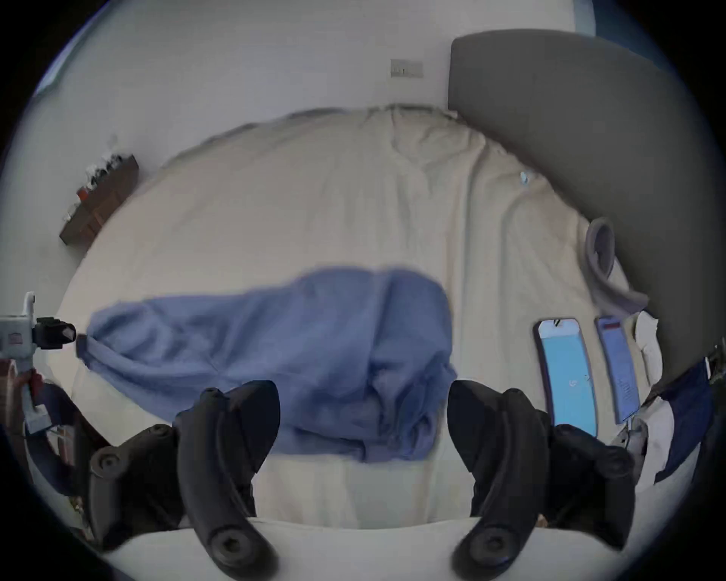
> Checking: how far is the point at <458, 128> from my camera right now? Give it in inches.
26.0 inches
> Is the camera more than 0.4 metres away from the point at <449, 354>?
No
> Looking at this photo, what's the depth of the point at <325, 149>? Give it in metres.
0.501 metres
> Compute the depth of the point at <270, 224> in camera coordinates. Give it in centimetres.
31.9 centimetres
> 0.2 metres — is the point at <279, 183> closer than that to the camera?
No
